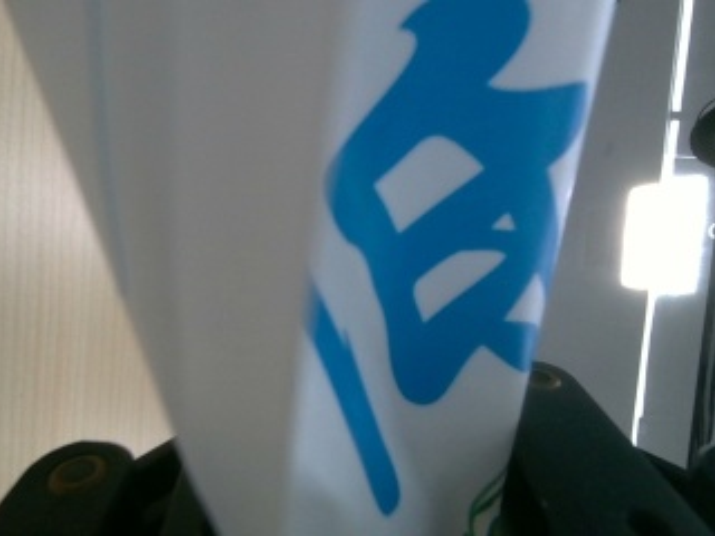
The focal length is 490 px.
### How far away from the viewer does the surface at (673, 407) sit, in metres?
1.5

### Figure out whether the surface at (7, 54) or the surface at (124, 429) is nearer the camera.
surface at (7, 54)

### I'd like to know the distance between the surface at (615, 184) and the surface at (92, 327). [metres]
1.4

